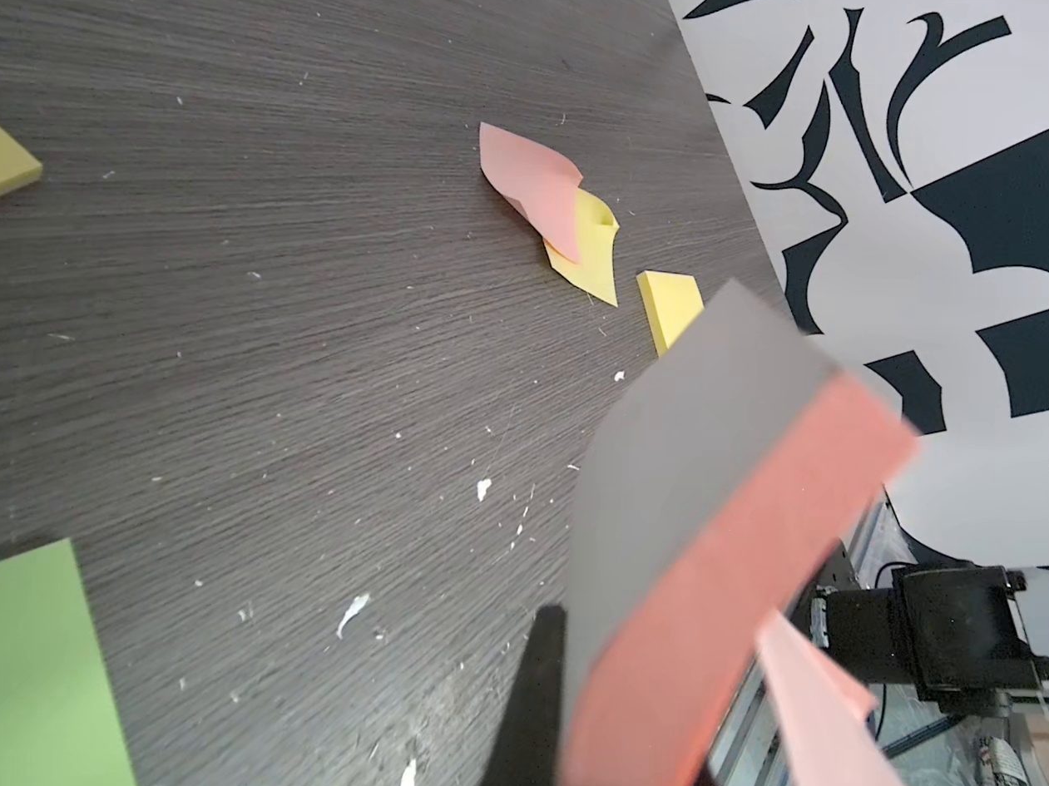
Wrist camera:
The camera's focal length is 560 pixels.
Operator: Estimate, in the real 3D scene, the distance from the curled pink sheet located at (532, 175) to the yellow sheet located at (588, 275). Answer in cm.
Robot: Straight line: 7.5 centimeters.
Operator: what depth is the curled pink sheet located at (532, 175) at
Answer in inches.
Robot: Roughly 13.9 inches.
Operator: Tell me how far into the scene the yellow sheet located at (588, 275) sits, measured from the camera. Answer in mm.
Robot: Depth: 385 millimeters.
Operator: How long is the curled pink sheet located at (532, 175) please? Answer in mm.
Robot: I'd put the curled pink sheet located at (532, 175) at 81 millimeters.
